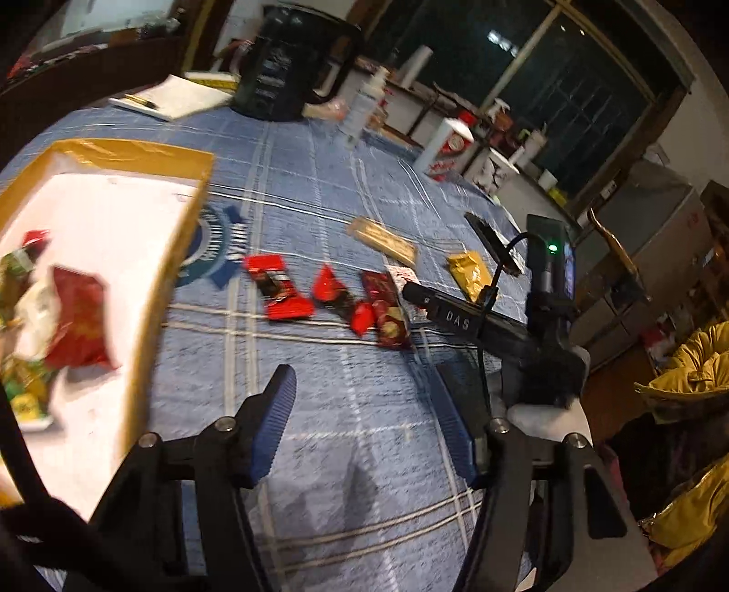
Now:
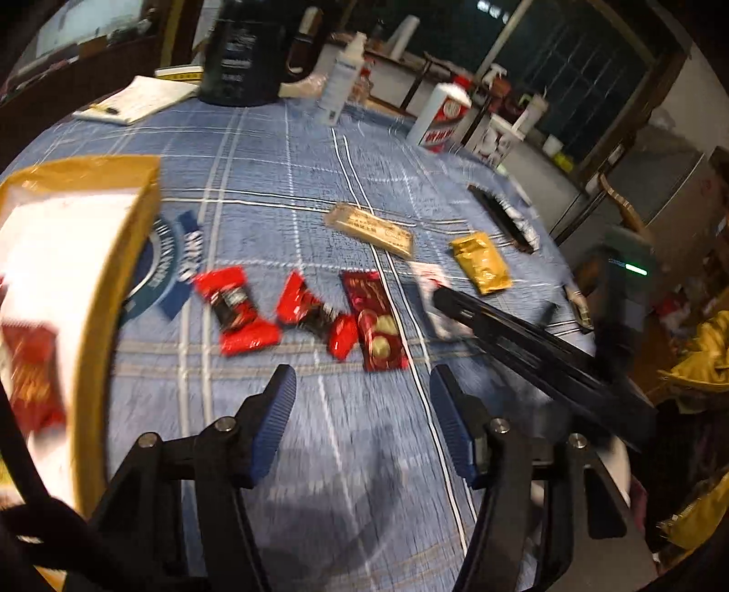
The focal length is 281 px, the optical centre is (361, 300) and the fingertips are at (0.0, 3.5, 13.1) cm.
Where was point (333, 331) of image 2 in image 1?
[354, 312]
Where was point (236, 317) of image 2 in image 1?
[279, 292]
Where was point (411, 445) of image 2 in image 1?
[416, 411]
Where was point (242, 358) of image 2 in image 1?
[283, 325]
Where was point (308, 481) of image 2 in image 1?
[331, 433]
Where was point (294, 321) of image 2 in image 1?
[324, 301]
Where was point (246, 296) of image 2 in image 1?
[287, 277]
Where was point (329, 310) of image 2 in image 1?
[352, 296]
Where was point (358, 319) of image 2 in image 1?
[374, 307]
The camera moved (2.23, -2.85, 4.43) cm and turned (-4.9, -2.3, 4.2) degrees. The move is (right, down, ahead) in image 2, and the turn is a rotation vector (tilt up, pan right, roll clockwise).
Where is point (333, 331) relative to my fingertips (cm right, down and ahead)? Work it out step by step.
In image 1: (354, 312)
Lens distortion: small
Corrected for the turn = (354, 312) rotated by (4.9, 2.3, -4.2) degrees = (365, 288)
Parallax in y = 288 - 331 = -43 px
Pixels from centre = 288 - 300 = -12 px
Depth = (focal length · move down - pixels from centre · move ahead) / parallax = (281 · (-2.85) - (-12) · 4.43) / (-43) = (-800.85 - (-53.16)) / (-43) = -747.69 / (-43) = 17.4 cm
Right of the camera = (x - centre x) · depth / focal length = (333 - 361) · 17.4 / 281 = -1.7 cm
Down from the camera = (y - centre y) · depth / focal length = (331 - 300) · 17.4 / 281 = 1.9 cm
Offset = (right, down, depth) - fingertips = (-1.7, 1.9, 17.4) - (0.0, 3.5, 13.1) = (-1.7, -1.6, 4.3) cm
Would the fingertips close on that exact spot? no
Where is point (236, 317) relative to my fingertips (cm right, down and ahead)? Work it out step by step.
In image 1: (279, 292)
Lens distortion: too large to triangulate
Depth by eye ≈ 15.0 cm
Right of the camera ≈ -7.2 cm
Down from the camera ≈ 1.0 cm
Offset = (right, down, depth) - fingertips = (-7.2, 1.0, 15.0) - (0.0, 3.5, 13.1) = (-7.2, -2.5, 1.9) cm
Would the fingertips close on that exact spot? no
